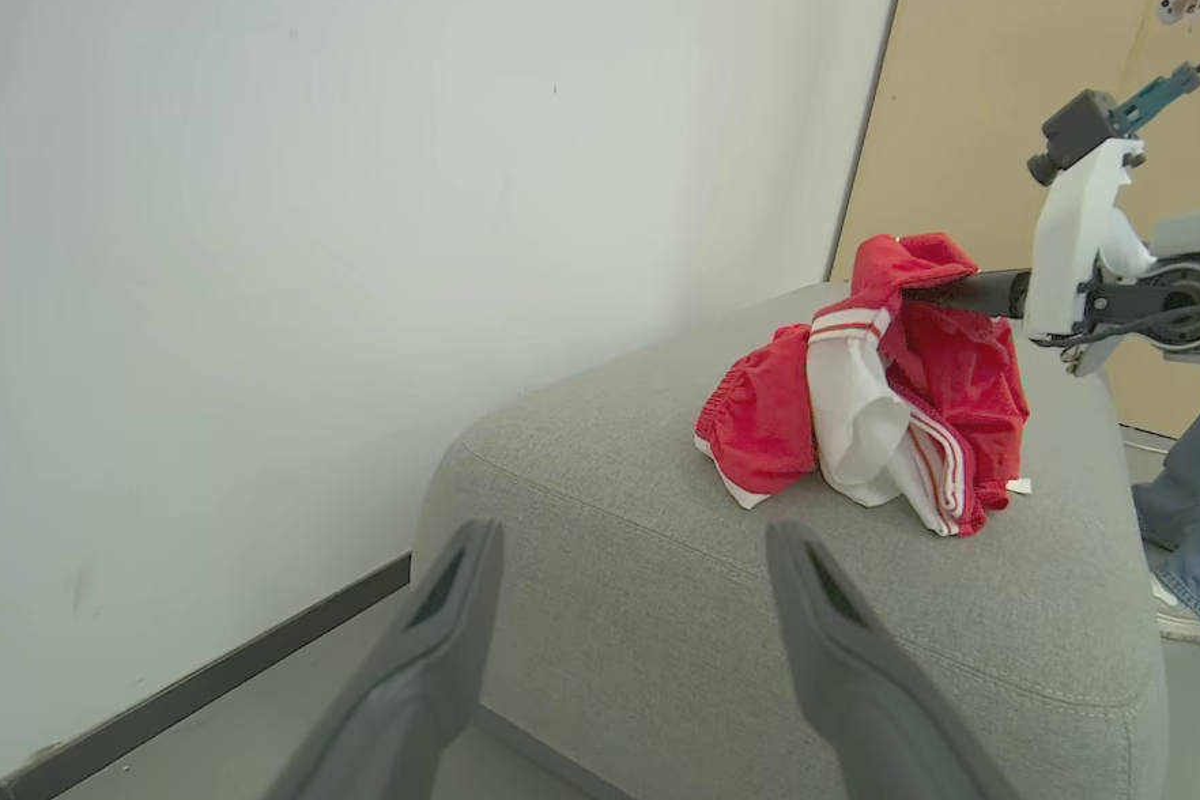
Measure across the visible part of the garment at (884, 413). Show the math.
Actual span ≈ 18.9 cm
Opposite edges: (802, 325), (984, 520)
Span in pixels = √((984 - 802)² + (520 - 325)²) = 267 px
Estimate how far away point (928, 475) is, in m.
0.46
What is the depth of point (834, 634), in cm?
7.9
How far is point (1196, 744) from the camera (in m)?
0.80
